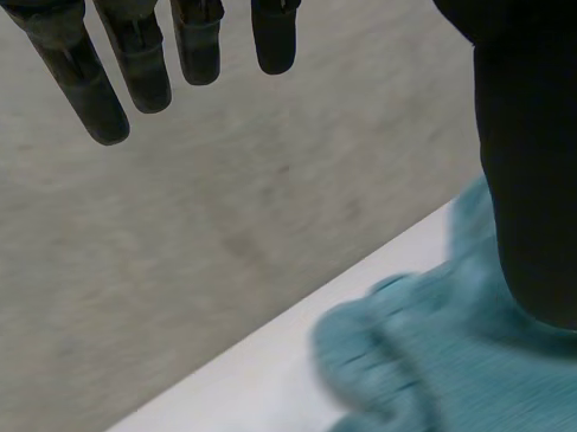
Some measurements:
(1) Need depth of the spot at 98,345 from the camera. (Unit: inches) Roughly is fine. Tell me briefly.
Solution: Approximately 20 in.
(2) Need depth of the spot at 431,55 from the camera. (Unit: inches) Roughly is fine. Tell me briefly.
Solution: Approximately 31 in.
(3) Need depth of the spot at 200,287 from the camera. (Unit: inches) Roughly is fine. Tell me briefly.
Solution: Approximately 23 in.
